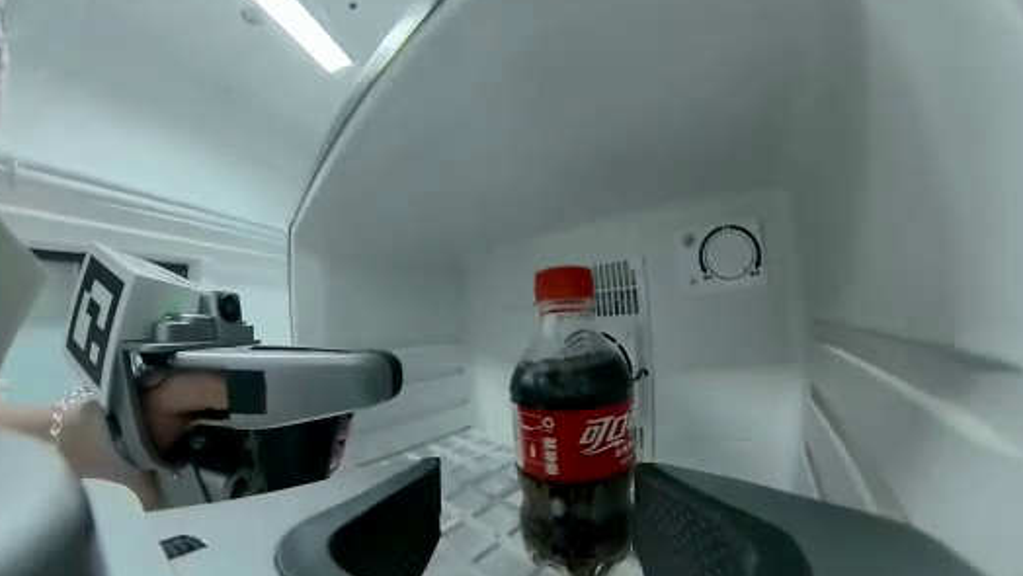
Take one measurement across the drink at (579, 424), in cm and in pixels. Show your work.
Actual span ~ 3.8 cm
Opposite edges: (515, 427), (632, 423)
Span in the image = sqrt((632 - 515)**2 + (427 - 423)**2) = 117 px
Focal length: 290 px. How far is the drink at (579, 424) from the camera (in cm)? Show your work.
Depth = focal length * actual span / span in the image = 290 * 3.8 / 117 = 9.4 cm
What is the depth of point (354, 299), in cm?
27.3
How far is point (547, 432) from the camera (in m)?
0.086
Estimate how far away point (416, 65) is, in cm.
9.0
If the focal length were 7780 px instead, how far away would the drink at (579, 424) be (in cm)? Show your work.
Depth = focal length * actual span / span in the image = 7780 * 3.8 / 117 = 252.7 cm
